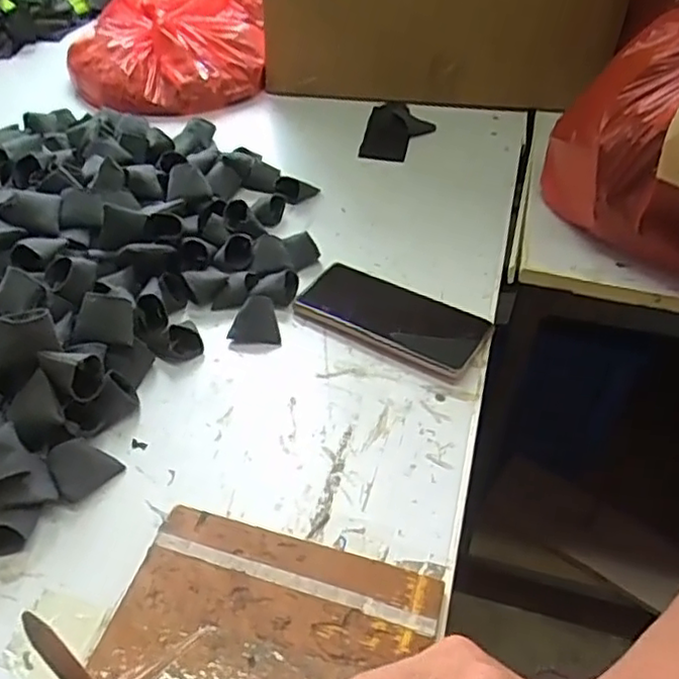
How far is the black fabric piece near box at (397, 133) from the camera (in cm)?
80.2
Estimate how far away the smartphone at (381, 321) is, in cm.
57.0
